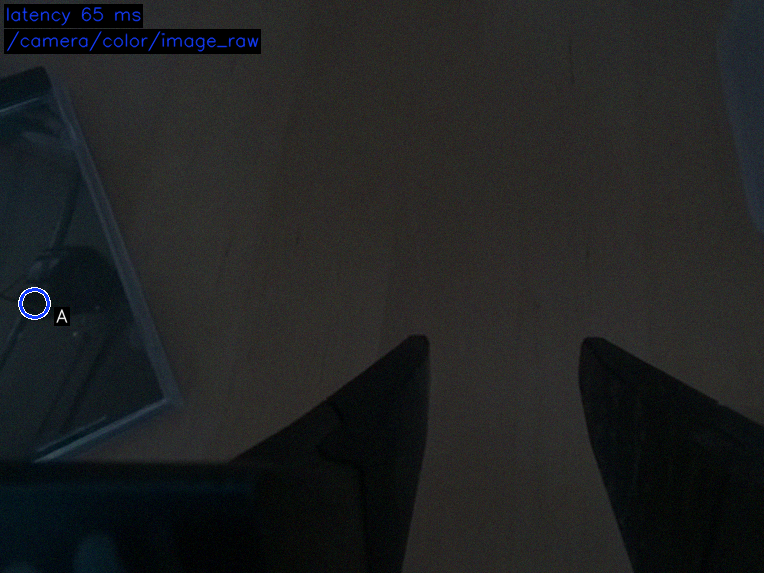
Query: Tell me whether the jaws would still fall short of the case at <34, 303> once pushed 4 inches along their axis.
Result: No.
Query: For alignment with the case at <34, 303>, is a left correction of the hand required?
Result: Yes.
